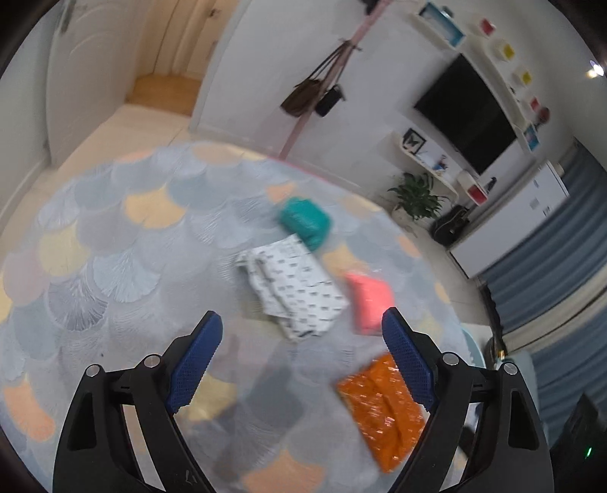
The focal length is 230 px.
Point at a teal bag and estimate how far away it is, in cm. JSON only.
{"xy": [302, 216], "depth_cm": 21.5}
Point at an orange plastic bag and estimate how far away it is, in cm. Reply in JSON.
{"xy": [389, 418], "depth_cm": 15.4}
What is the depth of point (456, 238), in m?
2.346
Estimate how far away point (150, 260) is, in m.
0.146
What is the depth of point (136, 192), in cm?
16.6
